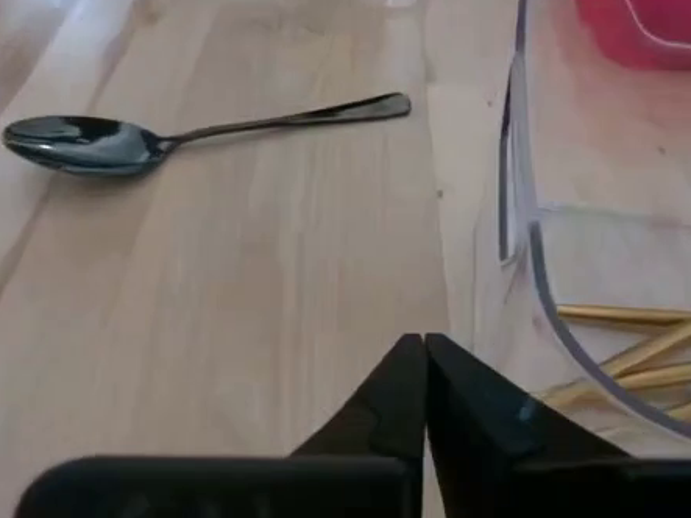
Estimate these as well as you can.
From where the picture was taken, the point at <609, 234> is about 24 centimeters away.
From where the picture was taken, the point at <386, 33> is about 34 centimeters away.
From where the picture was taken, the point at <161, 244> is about 23 centimeters away.
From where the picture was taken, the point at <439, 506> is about 17 centimeters away.
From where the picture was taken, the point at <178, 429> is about 18 centimeters away.
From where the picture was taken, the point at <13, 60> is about 31 centimeters away.
